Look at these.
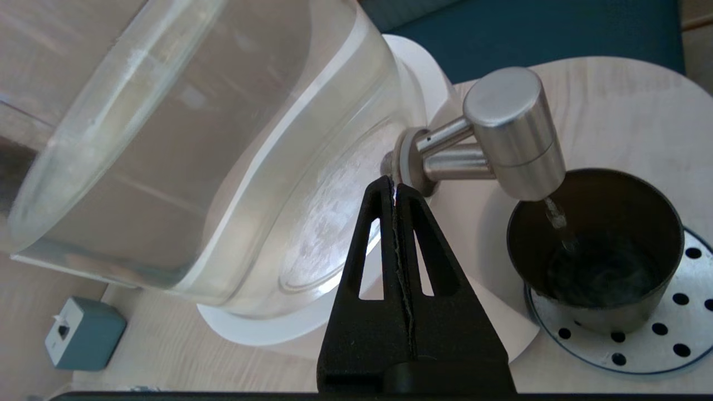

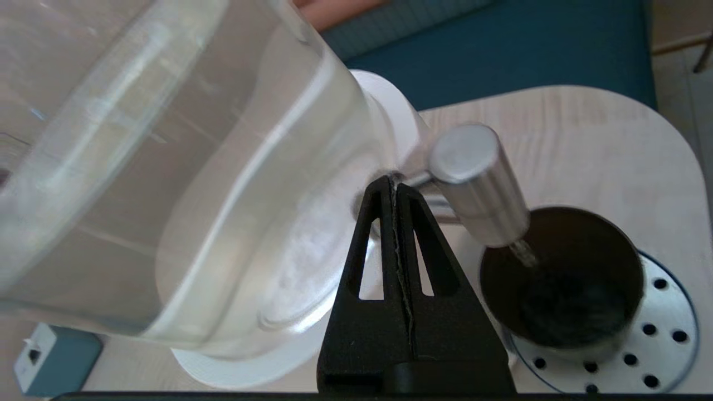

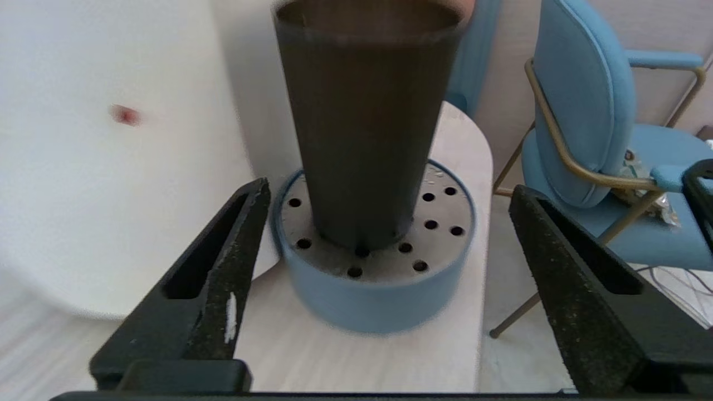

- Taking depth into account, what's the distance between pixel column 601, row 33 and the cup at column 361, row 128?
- 24.2 inches
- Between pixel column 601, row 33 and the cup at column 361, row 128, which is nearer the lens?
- the cup at column 361, row 128
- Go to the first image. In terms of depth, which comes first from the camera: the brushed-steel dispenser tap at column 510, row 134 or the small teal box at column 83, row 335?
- the brushed-steel dispenser tap
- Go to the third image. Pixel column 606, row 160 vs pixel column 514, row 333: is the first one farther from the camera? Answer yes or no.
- no
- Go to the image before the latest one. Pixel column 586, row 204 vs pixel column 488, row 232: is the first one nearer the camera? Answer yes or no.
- no
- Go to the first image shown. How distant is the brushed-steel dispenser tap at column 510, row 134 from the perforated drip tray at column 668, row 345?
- 8.3 inches
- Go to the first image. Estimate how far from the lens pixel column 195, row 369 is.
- 23.2 inches
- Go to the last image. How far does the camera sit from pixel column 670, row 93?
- 42.0 inches
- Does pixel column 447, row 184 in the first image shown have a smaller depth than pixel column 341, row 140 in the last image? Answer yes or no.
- no
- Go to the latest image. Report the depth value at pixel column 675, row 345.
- 2.6 inches
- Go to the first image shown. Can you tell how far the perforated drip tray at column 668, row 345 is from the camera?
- 8.8 inches
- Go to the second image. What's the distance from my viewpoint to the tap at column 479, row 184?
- 4.6 inches
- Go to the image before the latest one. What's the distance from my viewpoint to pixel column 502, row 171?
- 4.6 inches
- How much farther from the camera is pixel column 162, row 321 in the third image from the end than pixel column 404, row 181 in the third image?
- 21.4 inches
